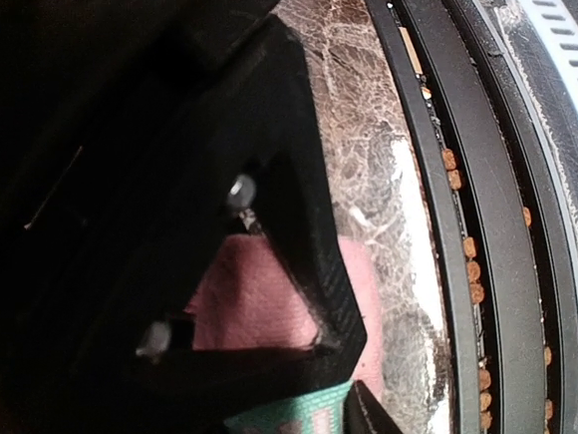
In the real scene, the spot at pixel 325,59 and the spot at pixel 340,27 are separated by 2.2cm, point to point.
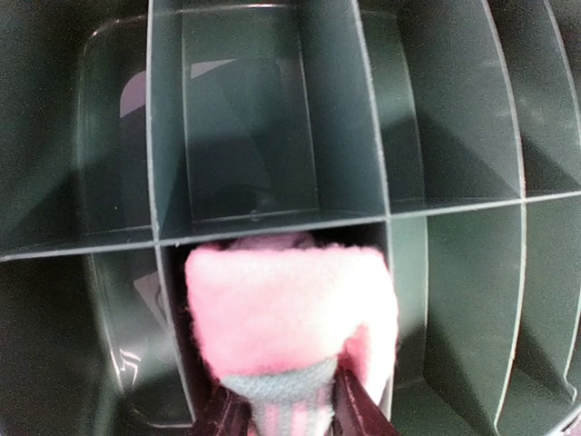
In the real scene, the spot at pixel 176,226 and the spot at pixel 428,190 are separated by 12.5cm, point to point.
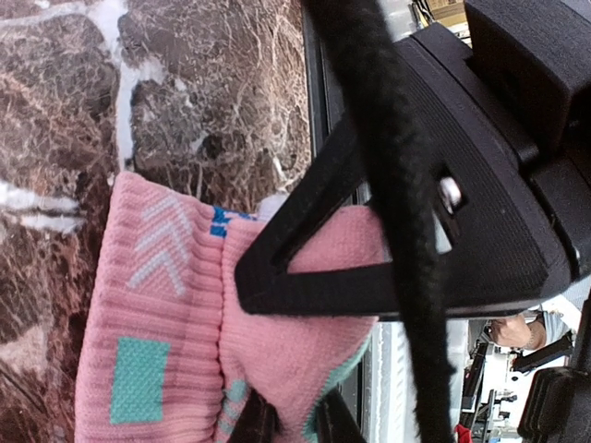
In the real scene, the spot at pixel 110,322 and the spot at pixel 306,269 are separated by 5.0cm, point to point.
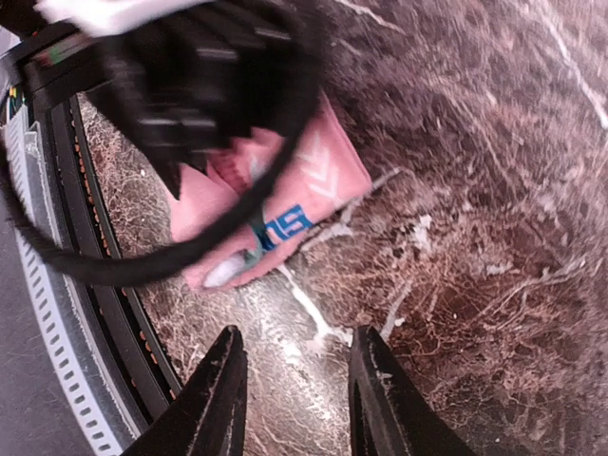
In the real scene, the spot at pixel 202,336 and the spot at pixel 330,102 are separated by 16.0cm, point to point.
